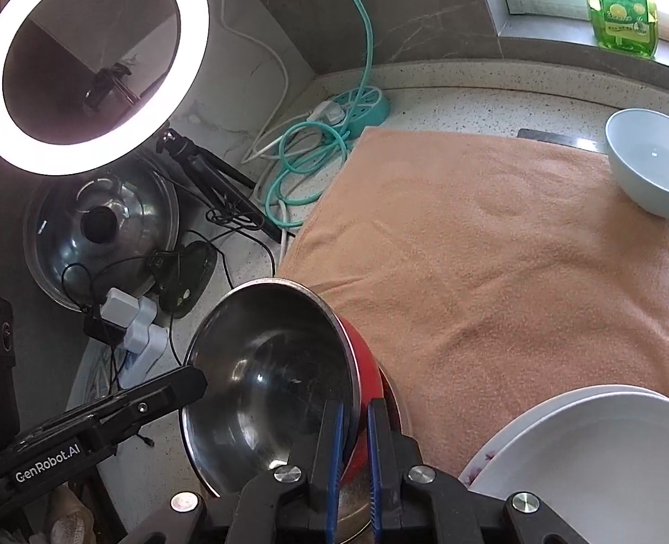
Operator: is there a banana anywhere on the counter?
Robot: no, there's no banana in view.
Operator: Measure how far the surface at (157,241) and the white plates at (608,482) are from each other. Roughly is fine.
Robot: Approximately 27in
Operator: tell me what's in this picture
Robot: a gripper is at a shiny metal bowl with a red outside on a kitchen counter, with a tan cloth, white dishes, a glowing ring light, cables and a bottle of green liquid around it.
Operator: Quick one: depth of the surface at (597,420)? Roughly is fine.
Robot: Approximately 5in
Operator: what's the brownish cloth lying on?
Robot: it's lying on the speckled counter.
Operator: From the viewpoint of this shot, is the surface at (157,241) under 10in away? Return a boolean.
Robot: False
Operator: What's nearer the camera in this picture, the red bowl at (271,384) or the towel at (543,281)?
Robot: The red bowl
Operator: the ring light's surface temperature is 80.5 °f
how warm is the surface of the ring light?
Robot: 80.5 °f
